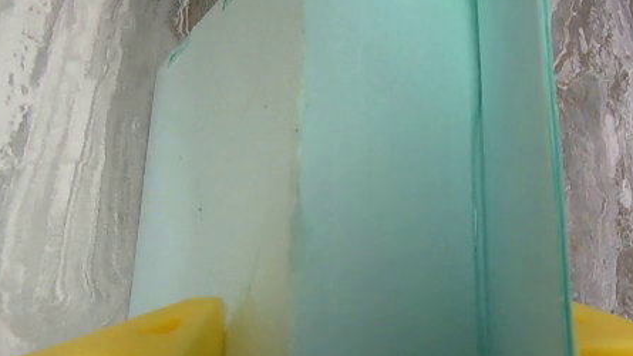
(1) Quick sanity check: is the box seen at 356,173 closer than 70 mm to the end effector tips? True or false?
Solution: True
